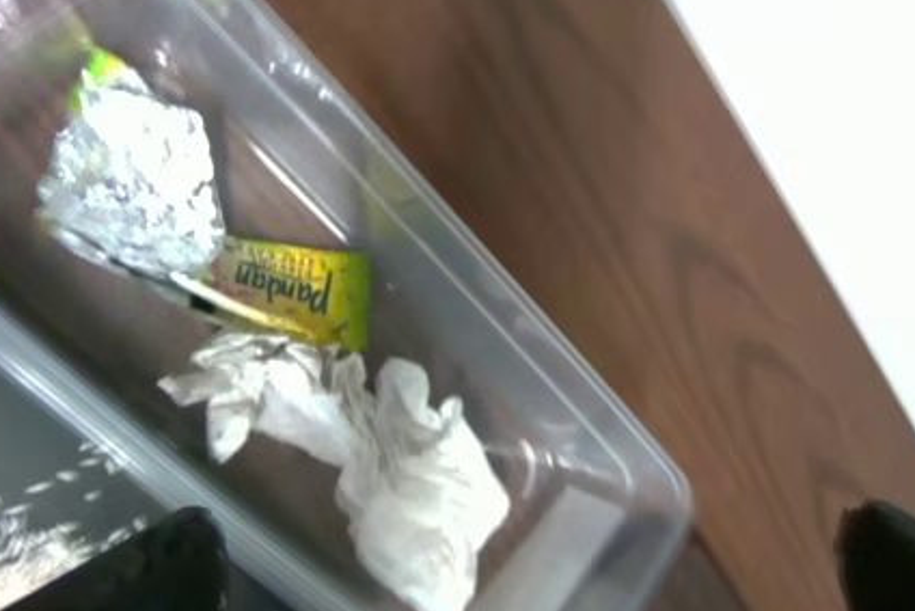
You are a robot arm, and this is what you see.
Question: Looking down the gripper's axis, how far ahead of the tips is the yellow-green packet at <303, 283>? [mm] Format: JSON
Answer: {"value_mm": 204}

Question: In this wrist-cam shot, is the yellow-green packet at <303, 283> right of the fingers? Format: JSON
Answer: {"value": false}

